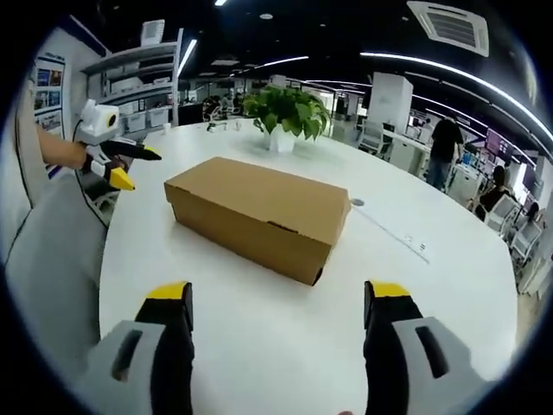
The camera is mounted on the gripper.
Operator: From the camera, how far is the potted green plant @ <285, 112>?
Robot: Roughly 62.9 cm.
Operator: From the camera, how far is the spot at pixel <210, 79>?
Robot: Roughly 522.8 cm.
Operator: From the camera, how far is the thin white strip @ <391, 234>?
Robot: Roughly 34.5 cm.
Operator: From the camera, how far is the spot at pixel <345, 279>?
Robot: Roughly 25.0 cm.
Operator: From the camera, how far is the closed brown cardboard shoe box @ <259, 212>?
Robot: Roughly 23.1 cm.
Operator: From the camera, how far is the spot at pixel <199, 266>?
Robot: Roughly 25.0 cm.
